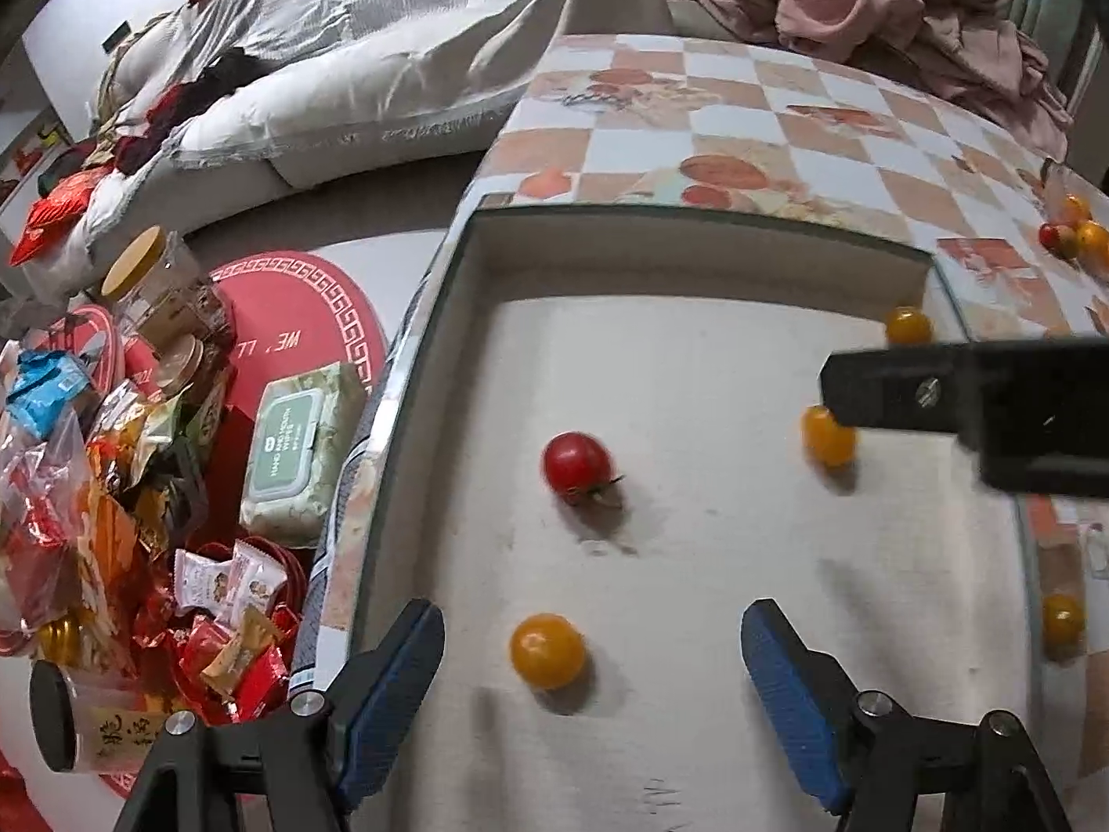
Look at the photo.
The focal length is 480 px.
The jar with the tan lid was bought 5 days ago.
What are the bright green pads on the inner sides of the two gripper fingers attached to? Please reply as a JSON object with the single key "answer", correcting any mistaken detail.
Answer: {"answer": "The pads are blue rather than bright green, and they are attached to the black gripper fingers."}
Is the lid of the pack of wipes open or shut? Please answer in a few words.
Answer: The lid is shut.
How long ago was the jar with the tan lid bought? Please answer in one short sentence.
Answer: The jar was bought 5 days ago.
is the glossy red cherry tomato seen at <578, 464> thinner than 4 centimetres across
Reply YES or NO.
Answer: YES.
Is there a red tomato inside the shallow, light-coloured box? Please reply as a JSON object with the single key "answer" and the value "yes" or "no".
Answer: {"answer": "yes"}
